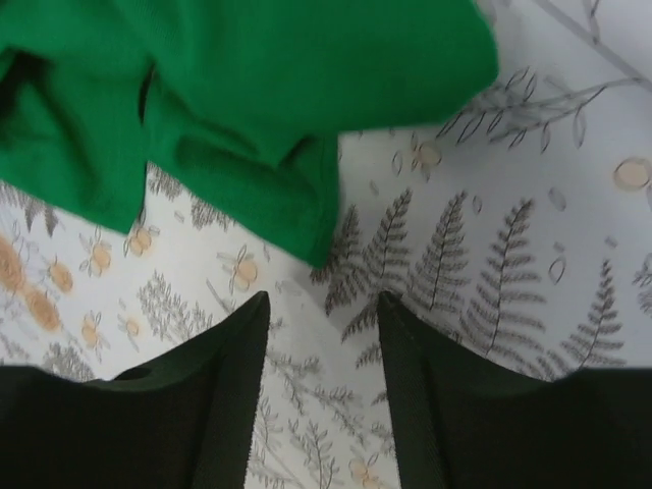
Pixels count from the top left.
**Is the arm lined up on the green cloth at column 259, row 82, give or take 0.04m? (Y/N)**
N

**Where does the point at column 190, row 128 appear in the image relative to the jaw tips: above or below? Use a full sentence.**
The point at column 190, row 128 appears above the jaw tips in the image.

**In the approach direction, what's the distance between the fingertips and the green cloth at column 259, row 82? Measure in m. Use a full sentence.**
Looking down the gripper's axis, the fingertips are behind the green cloth at column 259, row 82 by 0.011m.

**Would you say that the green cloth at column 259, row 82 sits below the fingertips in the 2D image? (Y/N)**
N.

